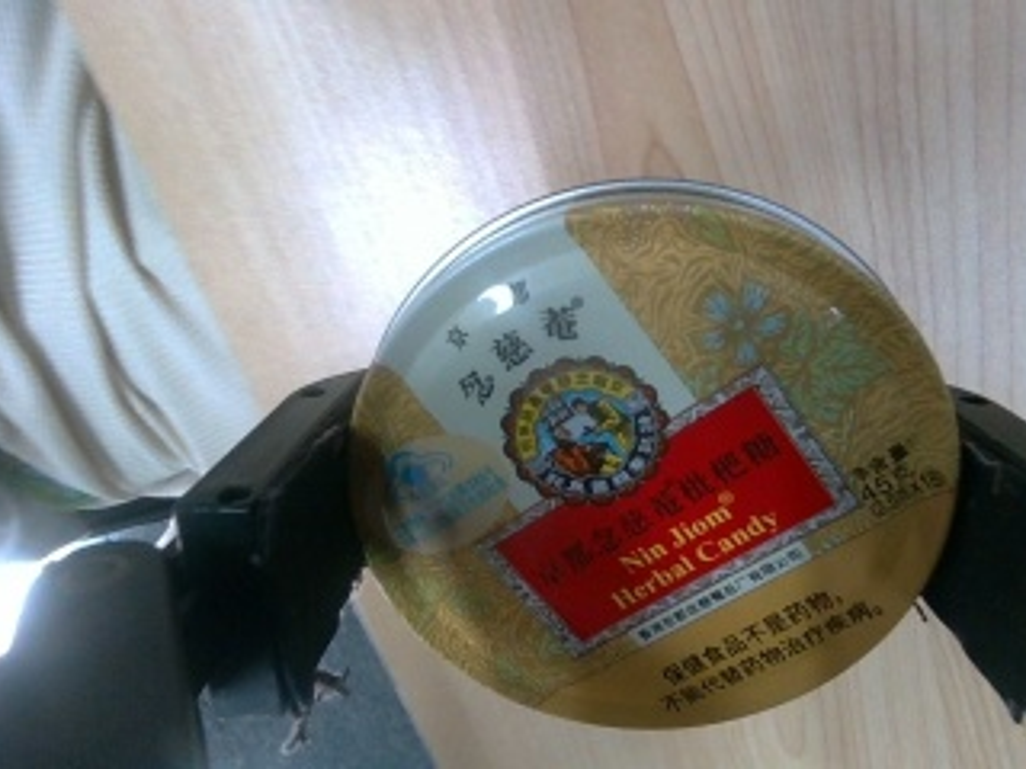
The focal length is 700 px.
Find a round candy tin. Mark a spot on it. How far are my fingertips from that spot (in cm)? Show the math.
Where the fingertips would meet: pixel (615, 424), depth ≈ 11.2 cm
Round candy tin: pixel (652, 459), depth ≈ 7.6 cm
Forward = object depth - fingertip depth = 7.6 - 11.2 = -3.6 cm
Right of the fingertips ≈ 0.1 cm
Down from the fingertips ≈ 0.2 cm
Total distance = √(forward² + right² + down²) = √((-3.6)² + 0.1² + 0.2²) = 3.6 cm
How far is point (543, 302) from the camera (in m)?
0.071
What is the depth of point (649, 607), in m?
0.083
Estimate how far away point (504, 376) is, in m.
0.074
